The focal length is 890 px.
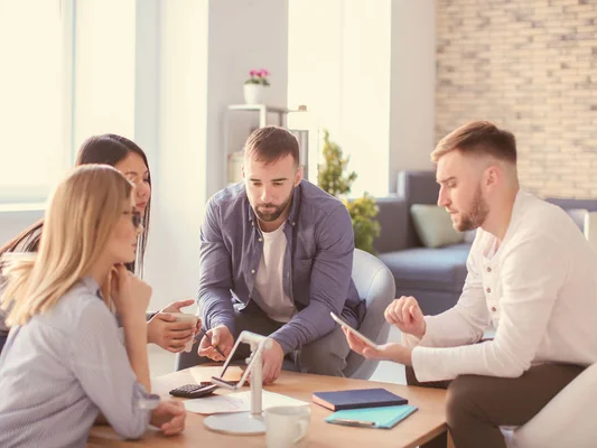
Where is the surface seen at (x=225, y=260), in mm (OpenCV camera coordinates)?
(-269, 135, 3305)

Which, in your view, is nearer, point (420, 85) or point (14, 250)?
point (14, 250)

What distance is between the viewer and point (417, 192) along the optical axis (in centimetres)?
805

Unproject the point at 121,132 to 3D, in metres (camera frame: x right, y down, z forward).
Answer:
(-1.11, -0.57, 5.60)

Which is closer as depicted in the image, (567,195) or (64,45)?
(64,45)

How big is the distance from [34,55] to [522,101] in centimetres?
528

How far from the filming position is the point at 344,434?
2.09 m

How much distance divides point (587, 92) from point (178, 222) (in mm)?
4726

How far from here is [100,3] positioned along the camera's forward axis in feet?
18.1

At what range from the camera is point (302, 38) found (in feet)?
26.6

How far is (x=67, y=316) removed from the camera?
6.11 feet

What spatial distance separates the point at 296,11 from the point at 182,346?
592 centimetres

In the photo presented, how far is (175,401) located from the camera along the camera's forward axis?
209cm

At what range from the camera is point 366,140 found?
846 cm

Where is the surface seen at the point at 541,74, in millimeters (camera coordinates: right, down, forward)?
(2384, -1467, 8812)

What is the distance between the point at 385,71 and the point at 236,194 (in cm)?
535

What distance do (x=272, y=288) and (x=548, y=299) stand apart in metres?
1.28

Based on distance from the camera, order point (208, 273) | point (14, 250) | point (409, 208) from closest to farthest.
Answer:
point (14, 250), point (208, 273), point (409, 208)

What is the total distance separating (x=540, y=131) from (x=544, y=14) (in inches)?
45.1

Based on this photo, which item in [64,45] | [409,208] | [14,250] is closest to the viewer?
[14,250]

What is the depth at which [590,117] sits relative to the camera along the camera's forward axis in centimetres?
864

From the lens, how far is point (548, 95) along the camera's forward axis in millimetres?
8797

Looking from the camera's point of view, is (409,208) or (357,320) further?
(409,208)
